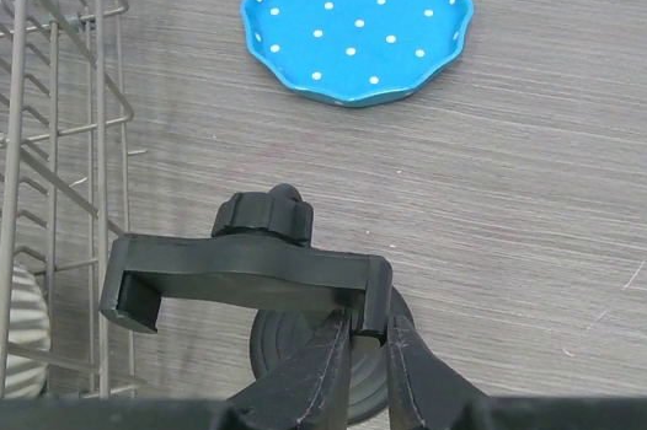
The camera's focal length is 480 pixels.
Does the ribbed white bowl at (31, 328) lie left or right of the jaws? Left.
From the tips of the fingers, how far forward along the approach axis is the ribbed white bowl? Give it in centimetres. 4.9 centimetres.
